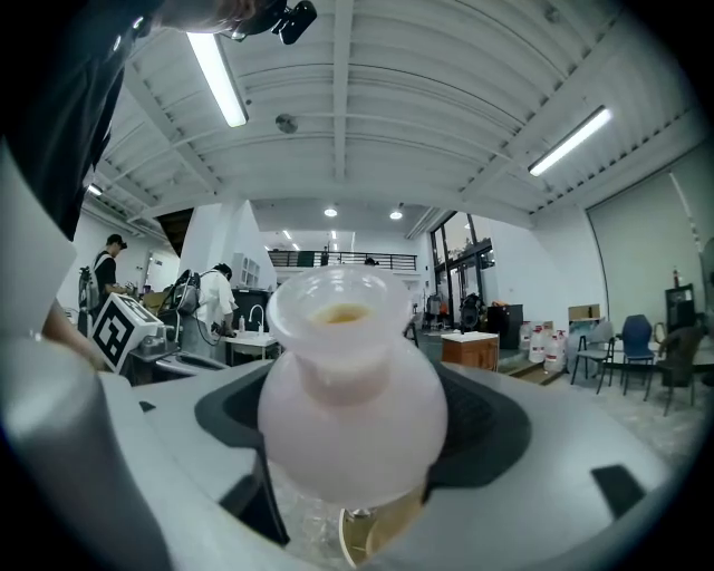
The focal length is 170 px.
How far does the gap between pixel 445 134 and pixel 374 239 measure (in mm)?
6820

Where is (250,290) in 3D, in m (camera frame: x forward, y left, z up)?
(1.989, 1.412, -0.118)

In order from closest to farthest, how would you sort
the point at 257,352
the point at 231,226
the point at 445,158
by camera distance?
1. the point at 257,352
2. the point at 445,158
3. the point at 231,226

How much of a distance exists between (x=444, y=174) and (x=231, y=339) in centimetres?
319.6

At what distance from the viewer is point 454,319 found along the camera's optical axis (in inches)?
216.65

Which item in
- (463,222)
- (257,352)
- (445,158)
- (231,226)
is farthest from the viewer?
(463,222)

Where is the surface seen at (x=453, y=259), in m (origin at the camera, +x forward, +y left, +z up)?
(5.713, -3.547, 0.828)

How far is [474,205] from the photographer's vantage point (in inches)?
87.35

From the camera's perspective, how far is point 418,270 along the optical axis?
7877 mm

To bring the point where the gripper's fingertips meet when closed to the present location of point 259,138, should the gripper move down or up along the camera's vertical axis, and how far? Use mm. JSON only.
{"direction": "up", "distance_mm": 1630}

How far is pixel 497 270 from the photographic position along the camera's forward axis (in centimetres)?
343.7

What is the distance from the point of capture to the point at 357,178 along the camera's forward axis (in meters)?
2.047

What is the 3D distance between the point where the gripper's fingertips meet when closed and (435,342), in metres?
4.406

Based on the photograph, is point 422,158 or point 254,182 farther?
point 254,182

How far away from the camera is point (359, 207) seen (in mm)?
6936

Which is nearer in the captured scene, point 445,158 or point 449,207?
point 445,158

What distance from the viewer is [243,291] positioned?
1.948 meters

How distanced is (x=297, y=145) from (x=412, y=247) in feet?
24.609

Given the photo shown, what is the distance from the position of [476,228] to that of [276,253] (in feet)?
27.425

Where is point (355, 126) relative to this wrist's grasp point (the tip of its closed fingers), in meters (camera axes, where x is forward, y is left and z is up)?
(1.238, 0.019, 1.628)

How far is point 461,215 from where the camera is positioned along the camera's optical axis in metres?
5.228

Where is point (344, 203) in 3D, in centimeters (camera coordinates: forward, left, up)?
(672.9, 58.0, 331.5)

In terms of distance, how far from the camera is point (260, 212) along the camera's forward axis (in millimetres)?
7123

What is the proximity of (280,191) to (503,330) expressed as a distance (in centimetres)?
437.1

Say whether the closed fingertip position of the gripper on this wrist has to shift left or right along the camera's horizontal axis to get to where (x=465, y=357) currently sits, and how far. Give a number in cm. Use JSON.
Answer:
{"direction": "right", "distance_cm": 116.7}

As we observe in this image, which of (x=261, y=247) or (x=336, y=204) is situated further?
(x=336, y=204)

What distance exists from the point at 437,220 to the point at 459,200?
4.635m
